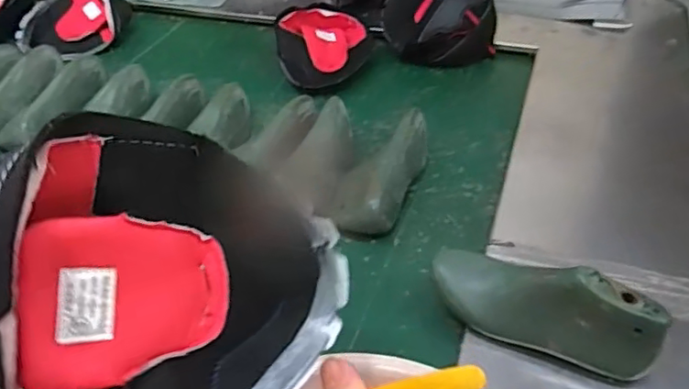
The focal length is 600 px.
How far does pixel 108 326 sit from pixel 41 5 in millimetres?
1163

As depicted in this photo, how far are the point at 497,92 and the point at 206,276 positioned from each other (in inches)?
30.28

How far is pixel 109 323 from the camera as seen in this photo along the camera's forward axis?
28.3cm

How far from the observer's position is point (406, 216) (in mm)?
795

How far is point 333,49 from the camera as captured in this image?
3.607 ft

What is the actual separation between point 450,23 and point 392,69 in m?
0.132

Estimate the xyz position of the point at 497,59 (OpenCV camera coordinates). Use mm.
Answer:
(272, -241, 1063)

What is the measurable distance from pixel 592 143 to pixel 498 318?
41.1cm

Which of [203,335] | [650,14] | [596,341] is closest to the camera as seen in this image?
[203,335]

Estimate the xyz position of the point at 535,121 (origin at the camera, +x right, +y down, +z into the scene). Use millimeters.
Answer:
(297, -113, 925)

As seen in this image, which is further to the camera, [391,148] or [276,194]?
[391,148]

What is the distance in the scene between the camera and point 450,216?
78.6 cm

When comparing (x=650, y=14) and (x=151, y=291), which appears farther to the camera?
(x=650, y=14)

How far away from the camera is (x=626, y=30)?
1079 mm

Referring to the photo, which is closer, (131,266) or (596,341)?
(131,266)

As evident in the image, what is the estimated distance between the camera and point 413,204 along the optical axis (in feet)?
2.667

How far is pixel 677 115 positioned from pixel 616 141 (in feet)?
0.315

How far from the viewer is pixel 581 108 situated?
3.041 ft

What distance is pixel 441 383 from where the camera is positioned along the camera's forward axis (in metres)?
0.238

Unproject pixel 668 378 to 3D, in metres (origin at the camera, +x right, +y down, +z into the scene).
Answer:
(0.313, 0.177, 0.575)

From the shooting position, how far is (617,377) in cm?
56.0

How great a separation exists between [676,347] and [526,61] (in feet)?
1.948

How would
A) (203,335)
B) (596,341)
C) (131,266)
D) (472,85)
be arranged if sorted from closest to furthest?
1. (131,266)
2. (203,335)
3. (596,341)
4. (472,85)
